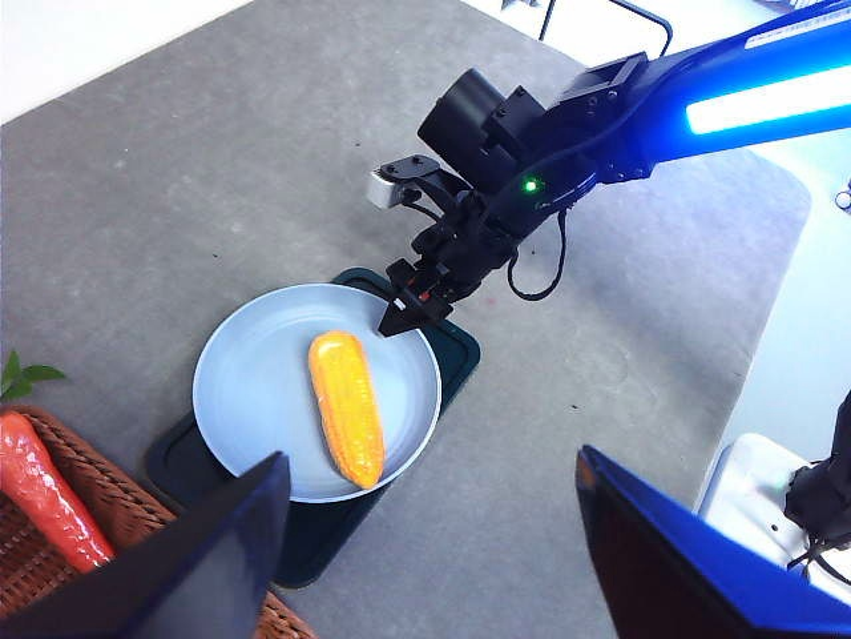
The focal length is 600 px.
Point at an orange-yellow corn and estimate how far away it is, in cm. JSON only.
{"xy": [347, 406], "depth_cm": 48.5}
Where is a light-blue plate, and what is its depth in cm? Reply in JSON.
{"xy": [246, 386], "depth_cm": 52.3}
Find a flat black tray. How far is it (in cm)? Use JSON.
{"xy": [459, 352], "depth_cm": 58.1}
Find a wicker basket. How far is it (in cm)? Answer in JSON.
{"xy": [40, 561], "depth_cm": 41.2}
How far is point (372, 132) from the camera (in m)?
0.750
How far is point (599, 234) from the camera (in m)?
0.711
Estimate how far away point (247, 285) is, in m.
0.590
